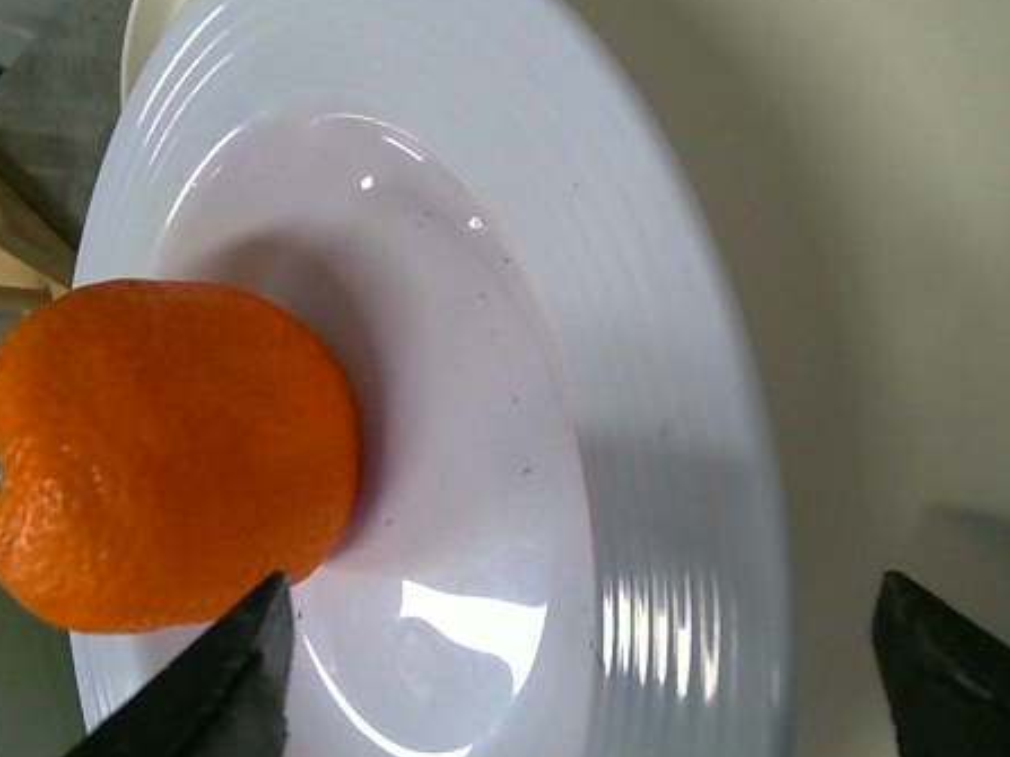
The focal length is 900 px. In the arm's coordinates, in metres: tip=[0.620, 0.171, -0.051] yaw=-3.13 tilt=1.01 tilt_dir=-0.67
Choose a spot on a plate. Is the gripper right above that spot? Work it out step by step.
Plate: at (518, 550)
Spot straight below the gripper: (643, 582)
Gap right in the image ≈ -0.046 m
Gap up in the image ≈ -0.003 m
Image right, in the arm's axes = (cos(yaw), sin(yaw)) = (cos(-3.13), sin(-3.13)) = (-1.000, -0.012)
Image up, in the arm's axes = (-sin(yaw), cos(yaw)) = (0.012, -1.000)
Move = gap right * image right + gap up * image up = -0.046 * (-1.000, -0.012) + (-0.003) * (0.012, -1.000) = (0.046, 0.004) m
New position = tip + move = (0.620, 0.171) + (0.046, 0.004) = (0.666, 0.175) m
Length of the move = sqrt(0.046^2 + 0.004^2) = 0.046 m
Lined up (within 0.02 m)? 0.046 >= 0.02, so no
